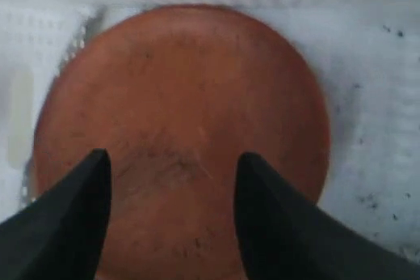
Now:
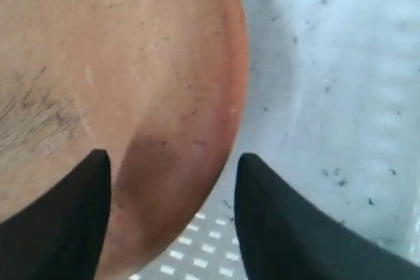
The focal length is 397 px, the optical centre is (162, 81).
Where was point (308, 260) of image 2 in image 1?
on the gripper
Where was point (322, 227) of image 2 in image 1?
on the gripper
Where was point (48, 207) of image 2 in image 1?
on the gripper
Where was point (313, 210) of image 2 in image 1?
on the gripper
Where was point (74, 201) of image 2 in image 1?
on the gripper
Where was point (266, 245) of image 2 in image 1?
on the gripper
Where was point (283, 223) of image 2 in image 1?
on the gripper
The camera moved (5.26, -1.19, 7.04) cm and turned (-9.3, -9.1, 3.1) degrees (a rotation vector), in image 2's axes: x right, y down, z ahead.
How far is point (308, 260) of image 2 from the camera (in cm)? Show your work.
Same point in image 1: it moves with the camera, so can't triangulate
Depth by eye ≈ 6.5 cm
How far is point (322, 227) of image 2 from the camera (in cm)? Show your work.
Same point in image 1: it moves with the camera, so can't triangulate
Depth by eye ≈ 7.8 cm
